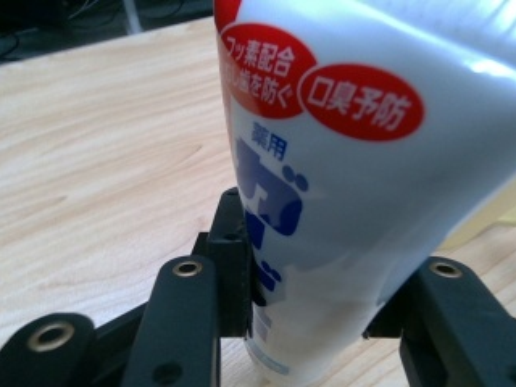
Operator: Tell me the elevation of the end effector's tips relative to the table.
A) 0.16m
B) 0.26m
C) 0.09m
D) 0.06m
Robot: C)
